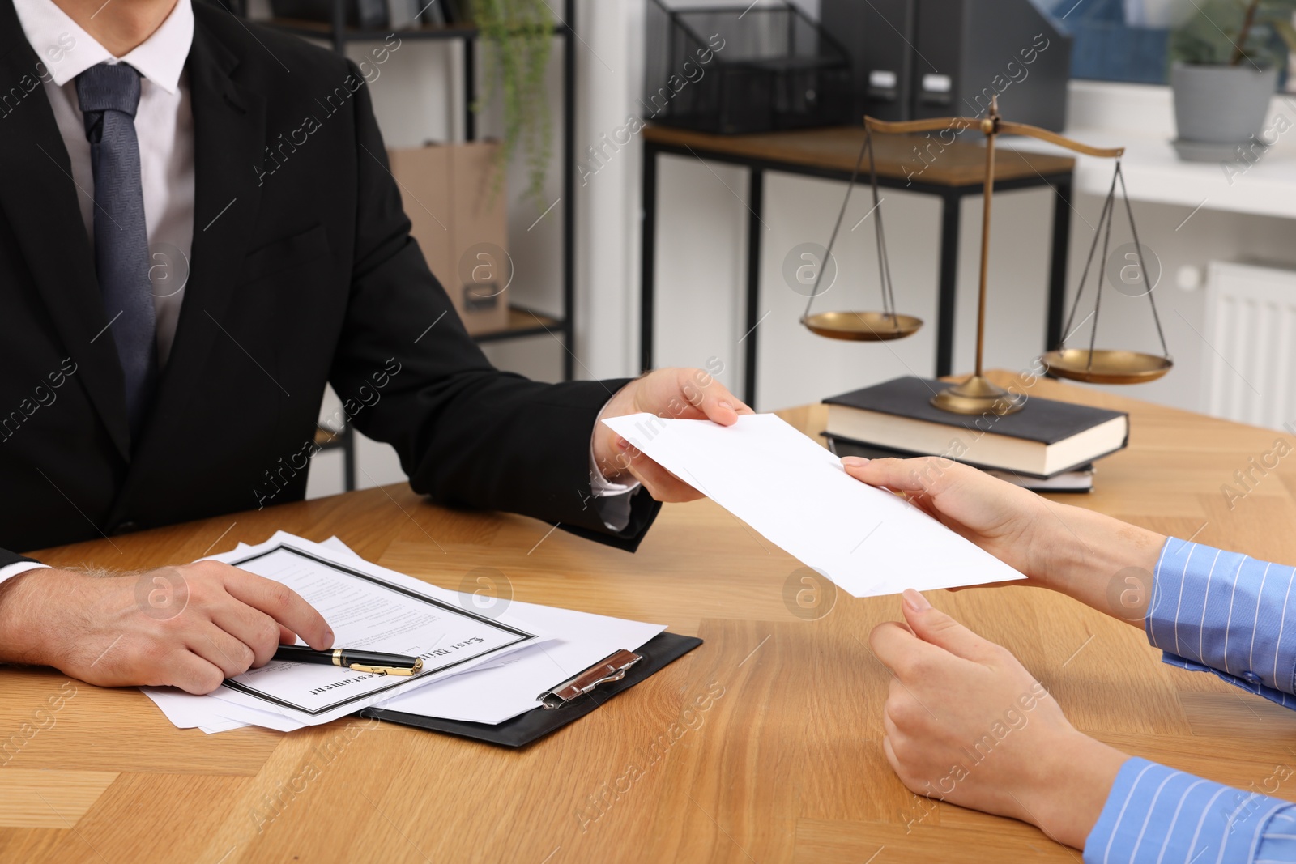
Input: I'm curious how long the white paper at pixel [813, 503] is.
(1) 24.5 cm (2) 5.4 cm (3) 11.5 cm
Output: (1)
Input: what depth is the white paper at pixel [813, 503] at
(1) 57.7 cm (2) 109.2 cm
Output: (2)
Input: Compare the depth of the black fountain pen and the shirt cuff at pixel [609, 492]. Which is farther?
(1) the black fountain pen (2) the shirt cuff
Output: (2)
